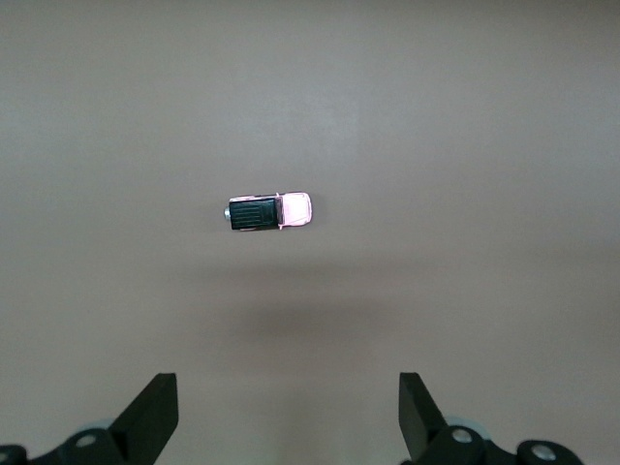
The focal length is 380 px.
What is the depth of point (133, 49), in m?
0.569
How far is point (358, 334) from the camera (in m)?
0.640
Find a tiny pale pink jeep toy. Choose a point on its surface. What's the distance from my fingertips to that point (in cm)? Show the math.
Where the fingertips would meet: pixel (289, 378), depth ≈ 16.4 cm
Tiny pale pink jeep toy: pixel (276, 210), depth ≈ 56.6 cm
Forward = object depth - fingertip depth = 56.6 - 16.4 = 40.2 cm
Right of the fingertips ≈ -4.4 cm
Down from the fingertips ≈ -10.1 cm
Total distance = √(forward² + right² + down²) = √(40.2² + (-4.4)² + (-10.1)²) = 41.7 cm
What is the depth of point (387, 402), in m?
0.658
